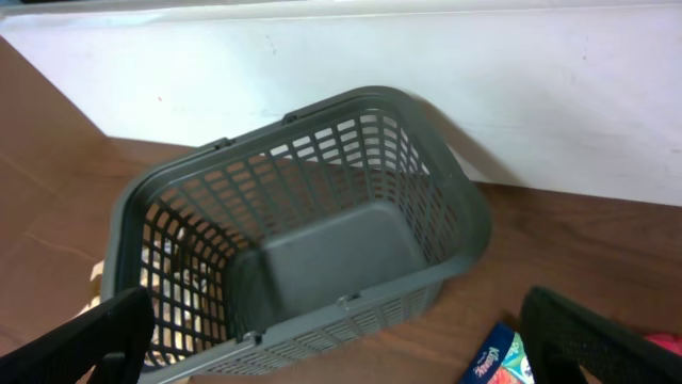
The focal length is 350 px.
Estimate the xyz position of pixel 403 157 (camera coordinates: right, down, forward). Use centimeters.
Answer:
(10.2, -5.1, 53.8)

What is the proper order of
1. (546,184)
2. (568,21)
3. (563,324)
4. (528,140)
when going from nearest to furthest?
(563,324), (568,21), (528,140), (546,184)

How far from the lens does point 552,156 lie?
58.8 centimetres

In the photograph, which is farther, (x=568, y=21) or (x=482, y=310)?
(x=482, y=310)

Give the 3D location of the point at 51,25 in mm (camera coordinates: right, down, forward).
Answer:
(-605, -349, 724)

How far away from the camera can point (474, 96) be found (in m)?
0.542

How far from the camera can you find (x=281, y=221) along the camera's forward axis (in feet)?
2.137

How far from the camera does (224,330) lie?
580 mm

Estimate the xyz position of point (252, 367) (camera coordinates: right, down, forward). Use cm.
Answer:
(-11.6, 24.0, 46.5)

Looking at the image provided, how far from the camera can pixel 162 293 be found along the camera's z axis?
0.470 meters

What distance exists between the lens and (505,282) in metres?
0.576

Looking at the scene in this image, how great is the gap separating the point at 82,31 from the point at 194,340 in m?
0.668

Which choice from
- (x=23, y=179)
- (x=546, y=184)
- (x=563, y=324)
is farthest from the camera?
(x=23, y=179)

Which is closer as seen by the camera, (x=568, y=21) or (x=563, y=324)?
(x=563, y=324)

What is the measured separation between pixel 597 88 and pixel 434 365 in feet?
1.512

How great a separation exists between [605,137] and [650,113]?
60 millimetres

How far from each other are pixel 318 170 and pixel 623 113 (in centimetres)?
45.8

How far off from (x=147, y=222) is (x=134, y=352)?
0.468 metres

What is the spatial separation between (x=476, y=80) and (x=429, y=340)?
41.0 centimetres

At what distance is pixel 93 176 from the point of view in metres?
0.964

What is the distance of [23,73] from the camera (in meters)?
0.855

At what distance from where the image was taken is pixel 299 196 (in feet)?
2.039
